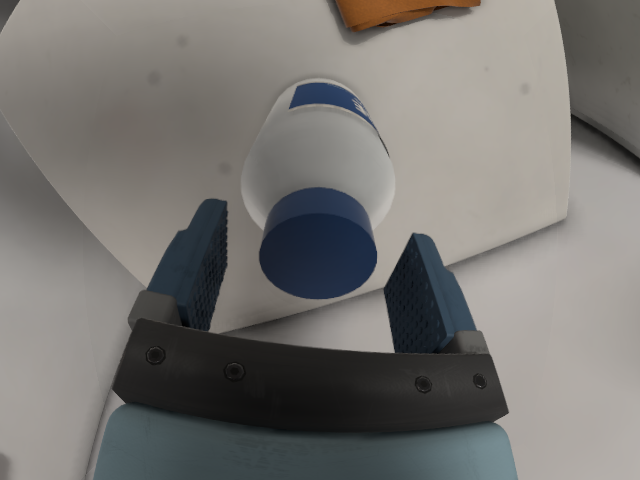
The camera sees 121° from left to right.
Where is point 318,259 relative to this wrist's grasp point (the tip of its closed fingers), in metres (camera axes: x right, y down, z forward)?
(0.002, 0.003, -0.013)

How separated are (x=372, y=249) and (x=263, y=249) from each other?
0.042 metres

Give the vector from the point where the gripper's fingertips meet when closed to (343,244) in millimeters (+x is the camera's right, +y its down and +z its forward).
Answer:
(11, -3, -18)

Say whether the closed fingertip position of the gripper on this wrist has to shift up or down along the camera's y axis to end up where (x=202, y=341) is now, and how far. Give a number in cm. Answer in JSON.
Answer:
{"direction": "down", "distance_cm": 1.8}

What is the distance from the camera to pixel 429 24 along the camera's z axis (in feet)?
0.629

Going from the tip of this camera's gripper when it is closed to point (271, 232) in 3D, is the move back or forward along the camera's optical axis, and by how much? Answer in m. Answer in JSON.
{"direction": "back", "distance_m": 0.022}

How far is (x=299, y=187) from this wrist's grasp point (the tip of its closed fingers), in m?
0.028

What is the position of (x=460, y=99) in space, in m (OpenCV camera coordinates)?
(0.127, -0.127, 0.233)

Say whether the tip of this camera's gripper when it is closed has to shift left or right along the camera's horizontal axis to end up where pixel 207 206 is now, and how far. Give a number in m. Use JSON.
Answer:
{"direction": "left", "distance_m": 0.040}

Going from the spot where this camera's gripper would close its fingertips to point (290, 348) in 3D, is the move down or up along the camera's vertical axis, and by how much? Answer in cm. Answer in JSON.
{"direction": "down", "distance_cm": 2.0}

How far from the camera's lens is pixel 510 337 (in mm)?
265

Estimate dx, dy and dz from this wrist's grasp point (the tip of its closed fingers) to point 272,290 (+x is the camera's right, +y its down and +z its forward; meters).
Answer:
(-0.061, 0.063, 0.262)

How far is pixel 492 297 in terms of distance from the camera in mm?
309

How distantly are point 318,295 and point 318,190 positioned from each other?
0.047 m

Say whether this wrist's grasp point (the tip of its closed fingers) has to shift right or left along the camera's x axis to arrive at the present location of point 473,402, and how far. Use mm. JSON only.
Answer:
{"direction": "right", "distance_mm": 40}

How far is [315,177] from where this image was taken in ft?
0.412

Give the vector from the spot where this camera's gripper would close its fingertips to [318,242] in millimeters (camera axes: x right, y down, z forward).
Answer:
(2, -3, -19)

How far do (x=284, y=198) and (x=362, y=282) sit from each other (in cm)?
4.8

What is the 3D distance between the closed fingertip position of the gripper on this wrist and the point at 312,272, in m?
0.012

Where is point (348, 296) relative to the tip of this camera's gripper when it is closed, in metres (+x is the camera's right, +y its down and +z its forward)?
(0.041, 0.072, 0.271)
